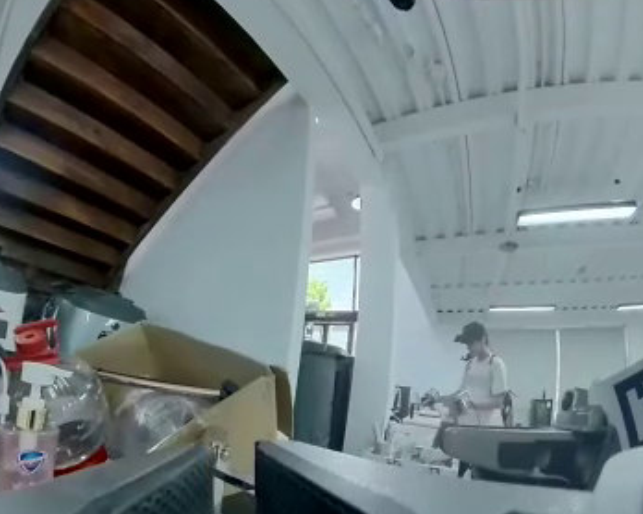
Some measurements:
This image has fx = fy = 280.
Depth reading at the spot at column 255, row 128? Write numbers in words.
=> Six feet.
What depth would a depth sensor at the camera report for the spot at column 274, row 50? Write numbers in words.
=> Four feet.
Tell me how far into the scene the spot at column 320, row 93 sits, measured from the camera. Write numbers in words.
=> Five feet.
